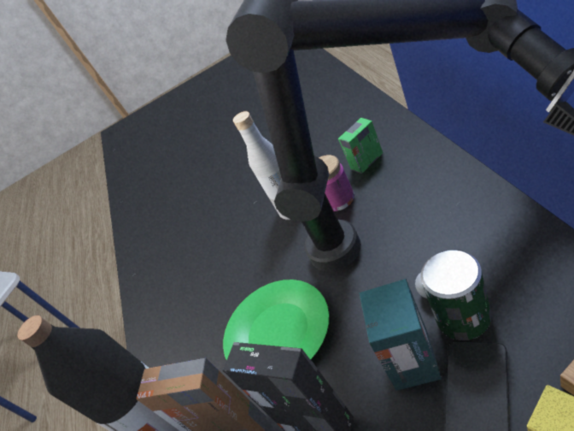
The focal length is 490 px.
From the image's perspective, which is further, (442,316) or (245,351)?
(442,316)

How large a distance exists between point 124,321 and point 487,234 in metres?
0.682

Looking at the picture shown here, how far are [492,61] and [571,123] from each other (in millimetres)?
734

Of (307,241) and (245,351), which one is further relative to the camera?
(307,241)

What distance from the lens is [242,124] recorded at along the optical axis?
0.836 meters

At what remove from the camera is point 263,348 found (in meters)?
0.552

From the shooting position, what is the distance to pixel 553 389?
0.545 meters

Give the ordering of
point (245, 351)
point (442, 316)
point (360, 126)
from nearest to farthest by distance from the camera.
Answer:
point (245, 351), point (442, 316), point (360, 126)

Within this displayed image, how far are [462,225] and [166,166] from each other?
2.660ft

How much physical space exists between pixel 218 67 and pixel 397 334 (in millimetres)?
1283

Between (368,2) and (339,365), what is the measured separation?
1.608 ft

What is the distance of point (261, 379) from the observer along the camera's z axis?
0.538 m

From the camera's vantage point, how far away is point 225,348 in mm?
797

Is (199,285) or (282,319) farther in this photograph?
(199,285)

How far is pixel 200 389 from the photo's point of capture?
565mm

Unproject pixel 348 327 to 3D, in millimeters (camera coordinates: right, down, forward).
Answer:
(93, 171, 749)

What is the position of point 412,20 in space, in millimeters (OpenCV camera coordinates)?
(160, -247, 623)

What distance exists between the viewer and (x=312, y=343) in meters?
0.741

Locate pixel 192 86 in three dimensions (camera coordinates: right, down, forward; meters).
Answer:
(-0.306, -0.416, 1.600)

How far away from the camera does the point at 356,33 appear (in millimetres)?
599

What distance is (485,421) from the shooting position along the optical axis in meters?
0.577

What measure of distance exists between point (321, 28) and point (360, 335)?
43.2cm

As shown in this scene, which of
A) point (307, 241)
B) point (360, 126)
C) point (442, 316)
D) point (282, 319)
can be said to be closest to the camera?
point (442, 316)
